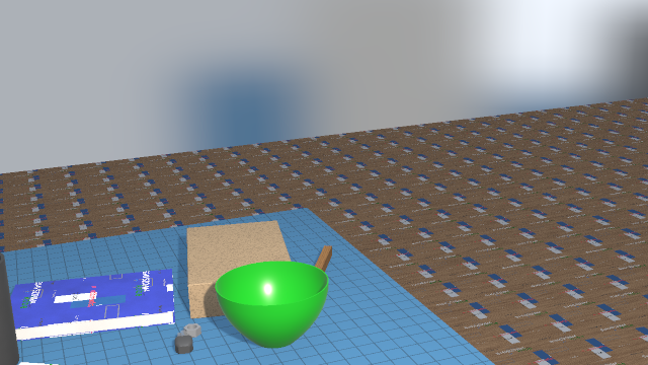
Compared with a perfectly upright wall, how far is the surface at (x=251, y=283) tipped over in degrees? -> 19
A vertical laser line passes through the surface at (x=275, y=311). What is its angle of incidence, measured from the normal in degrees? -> 83
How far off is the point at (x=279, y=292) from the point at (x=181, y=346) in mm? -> 127
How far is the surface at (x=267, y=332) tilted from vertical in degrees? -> 30
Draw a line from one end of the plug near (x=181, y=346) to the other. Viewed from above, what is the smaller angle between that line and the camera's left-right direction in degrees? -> 80
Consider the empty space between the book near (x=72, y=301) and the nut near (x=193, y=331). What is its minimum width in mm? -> 27
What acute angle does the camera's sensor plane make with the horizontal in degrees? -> 74
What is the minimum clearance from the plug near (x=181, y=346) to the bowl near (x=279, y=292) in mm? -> 42
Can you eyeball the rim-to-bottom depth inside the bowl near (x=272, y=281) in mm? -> 62
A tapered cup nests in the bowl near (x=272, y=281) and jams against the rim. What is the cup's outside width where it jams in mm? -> 115
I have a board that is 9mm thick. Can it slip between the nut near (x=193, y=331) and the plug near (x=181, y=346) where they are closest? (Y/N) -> N
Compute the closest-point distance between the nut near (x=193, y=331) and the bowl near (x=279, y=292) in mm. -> 40
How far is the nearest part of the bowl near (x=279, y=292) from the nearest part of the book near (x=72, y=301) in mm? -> 72
